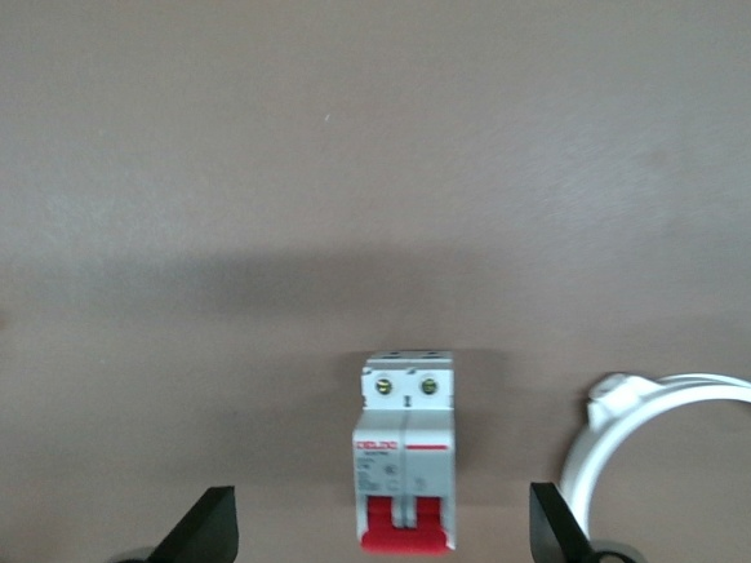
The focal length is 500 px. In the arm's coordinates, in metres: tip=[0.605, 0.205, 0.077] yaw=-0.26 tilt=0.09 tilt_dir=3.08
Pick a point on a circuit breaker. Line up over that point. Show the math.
Circuit breaker: at (404, 470)
Going straight down, the gripper lands at: (389, 472)
Gap right in the picture ≈ 0.005 m
Gap up in the picture ≈ 0.000 m
Picture right, in the arm's axes = (cos(yaw), sin(yaw)) = (cos(-0.26), sin(-0.26)) = (0.966, -0.257)
Picture up, in the arm's axes = (-sin(yaw), cos(yaw)) = (0.257, 0.966)
Move = gap right × picture right + gap up × picture up = 0.005 × (0.966, -0.257) + 0.000 × (0.257, 0.966) = (0.005, -0.001) m
Goal = tip + move = (0.605, 0.205) + (0.005, -0.001) = (0.610, 0.204) m
Length of the move = √(0.005² + (-0.001)²) = 0.005 m
Lined up before moving (within 0.02 m)? 0.005 < 0.02, so yes
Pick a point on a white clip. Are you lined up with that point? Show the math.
White clip: at (670, 425)
Going straight down, the gripper lands at: (389, 472)
Gap right in the picture ≈ 0.123 m
Gap up in the picture ≈ -0.004 m
Picture right, in the arm's axes = (cos(yaw), sin(yaw)) = (cos(-0.26), sin(-0.26)) = (0.966, -0.257)
Picture up, in the arm's axes = (-sin(yaw), cos(yaw)) = (0.257, 0.966)
Move = gap right × picture right + gap up × picture up = 0.123 × (0.966, -0.257) + (-0.004) × (0.257, 0.966) = (0.118, -0.035) m
Goal = tip + move = (0.605, 0.205) + (0.118, -0.035) = (0.723, 0.170) m
Length of the move = √(0.118² + (-0.035)²) = 0.123 m
Lined up (within 0.02 m)? 0.123 ≥ 0.02, so no
